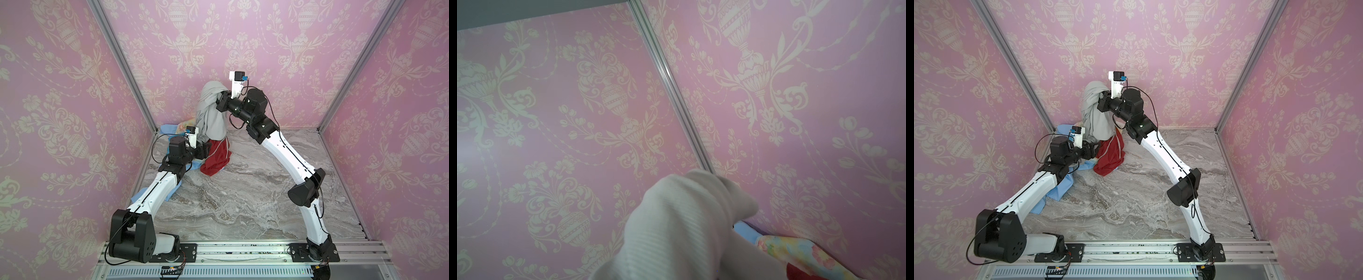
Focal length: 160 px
<question>The point at (801, 152) to the floral cloth at (797, 249), how far?</question>
<answer>about 28.0 centimetres</answer>
<question>Tell me how far into the scene the floral cloth at (797, 249) sits, measured from the camera.</question>
<answer>about 43.5 centimetres</answer>
<question>Depth estimate for the point at (505, 147), please.</question>
<answer>about 40.8 centimetres</answer>
<question>How far away from the viewer does the point at (800, 110) sit?</question>
<answer>about 31.2 centimetres</answer>
<question>the depth at the point at (531, 162)?</question>
<answer>about 43.2 centimetres</answer>
<question>How far from the camera would you say the point at (748, 174) is?</question>
<answer>about 52.1 centimetres</answer>
<question>Depth of the point at (801, 152) from the viewer?</question>
<answer>about 34.8 centimetres</answer>
